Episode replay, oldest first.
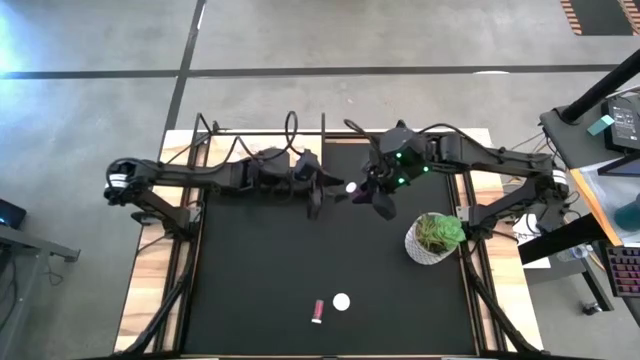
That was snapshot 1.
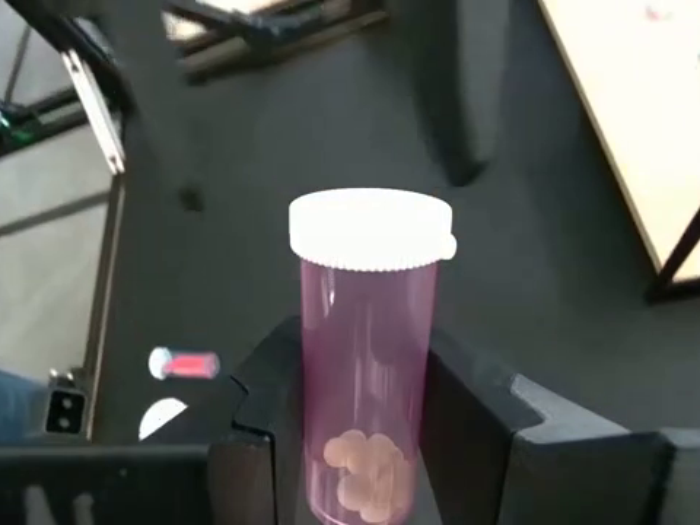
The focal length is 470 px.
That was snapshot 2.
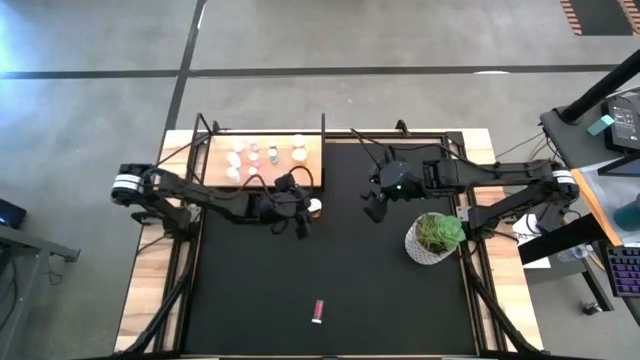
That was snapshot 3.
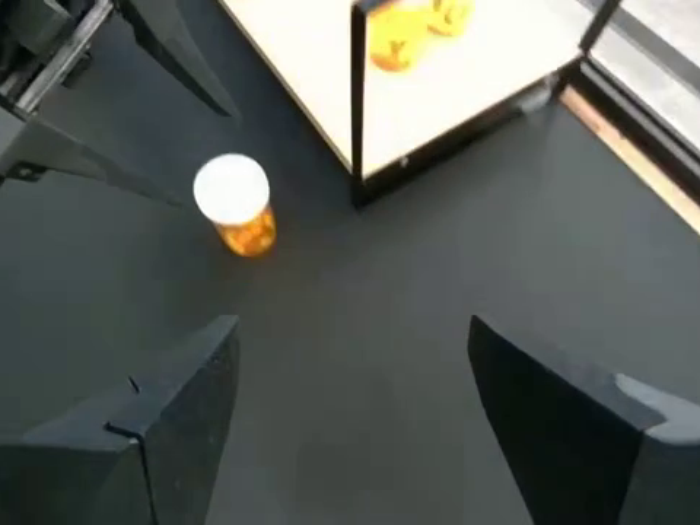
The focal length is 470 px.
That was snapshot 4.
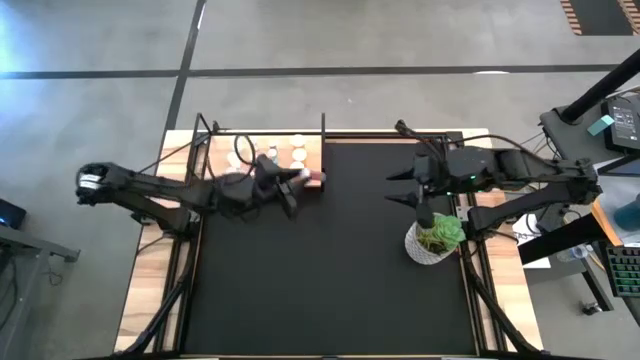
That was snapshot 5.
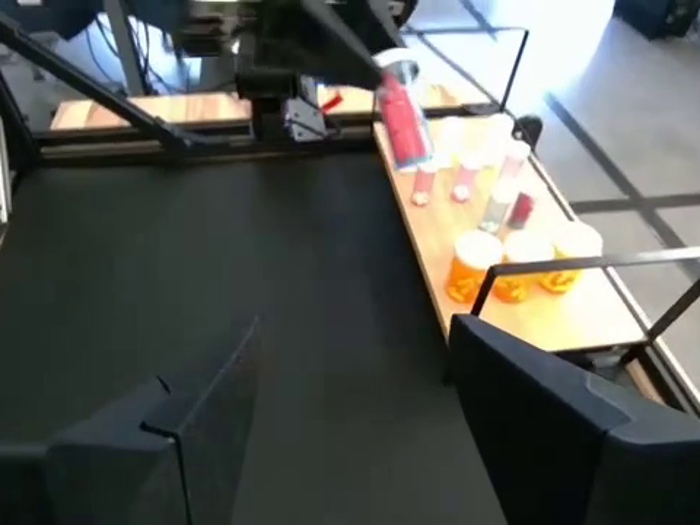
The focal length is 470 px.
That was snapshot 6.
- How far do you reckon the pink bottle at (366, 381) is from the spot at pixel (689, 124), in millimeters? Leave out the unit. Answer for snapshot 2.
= 392
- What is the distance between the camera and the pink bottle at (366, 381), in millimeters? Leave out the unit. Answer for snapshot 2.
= 74
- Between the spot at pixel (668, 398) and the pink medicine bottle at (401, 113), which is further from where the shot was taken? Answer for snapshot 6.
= spot at pixel (668, 398)
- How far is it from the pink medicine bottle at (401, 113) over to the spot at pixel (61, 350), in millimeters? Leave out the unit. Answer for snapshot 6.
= 448
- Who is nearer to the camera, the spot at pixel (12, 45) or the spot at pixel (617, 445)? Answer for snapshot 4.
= spot at pixel (617, 445)
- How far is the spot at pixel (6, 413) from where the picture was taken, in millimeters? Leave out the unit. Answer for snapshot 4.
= 307
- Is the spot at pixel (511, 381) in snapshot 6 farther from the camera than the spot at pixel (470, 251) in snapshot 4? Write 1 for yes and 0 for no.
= 0
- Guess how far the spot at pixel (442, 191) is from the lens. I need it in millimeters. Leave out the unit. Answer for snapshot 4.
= 371
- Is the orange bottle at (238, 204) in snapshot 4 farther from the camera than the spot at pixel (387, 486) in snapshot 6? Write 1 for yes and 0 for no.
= 0
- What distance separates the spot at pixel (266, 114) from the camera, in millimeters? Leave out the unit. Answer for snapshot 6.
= 704
